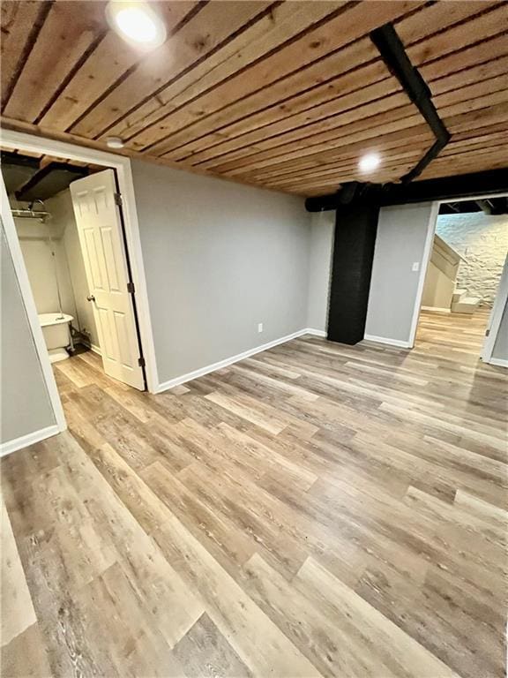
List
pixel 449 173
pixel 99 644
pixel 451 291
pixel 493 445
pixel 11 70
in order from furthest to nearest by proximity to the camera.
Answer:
1. pixel 451 291
2. pixel 449 173
3. pixel 493 445
4. pixel 11 70
5. pixel 99 644

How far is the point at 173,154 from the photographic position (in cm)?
236

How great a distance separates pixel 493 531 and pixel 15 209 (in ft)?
20.0

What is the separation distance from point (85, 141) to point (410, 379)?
12.7 ft

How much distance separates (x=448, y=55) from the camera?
1159mm

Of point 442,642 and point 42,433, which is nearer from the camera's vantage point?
point 442,642

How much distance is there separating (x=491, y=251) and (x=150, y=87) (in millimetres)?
8078

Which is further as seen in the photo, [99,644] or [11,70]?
[11,70]

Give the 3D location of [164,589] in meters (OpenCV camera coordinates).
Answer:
(-0.40, 1.13, 1.24)

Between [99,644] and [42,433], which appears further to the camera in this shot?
[42,433]

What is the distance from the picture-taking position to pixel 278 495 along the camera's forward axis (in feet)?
5.64

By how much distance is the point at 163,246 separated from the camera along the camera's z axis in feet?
9.07

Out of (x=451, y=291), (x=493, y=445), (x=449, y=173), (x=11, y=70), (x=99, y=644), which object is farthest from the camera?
(x=451, y=291)

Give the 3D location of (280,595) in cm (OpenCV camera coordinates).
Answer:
(11, 113, 121)

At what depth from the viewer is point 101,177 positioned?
254 cm

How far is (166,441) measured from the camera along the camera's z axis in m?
2.21

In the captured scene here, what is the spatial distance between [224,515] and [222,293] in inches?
95.6

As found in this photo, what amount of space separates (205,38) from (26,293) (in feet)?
6.41

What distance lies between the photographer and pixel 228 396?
288 centimetres

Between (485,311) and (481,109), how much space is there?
21.4 feet

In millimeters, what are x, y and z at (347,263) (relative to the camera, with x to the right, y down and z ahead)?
(1433, -1161, 4219)

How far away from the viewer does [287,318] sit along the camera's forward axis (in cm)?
460

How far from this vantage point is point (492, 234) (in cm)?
645
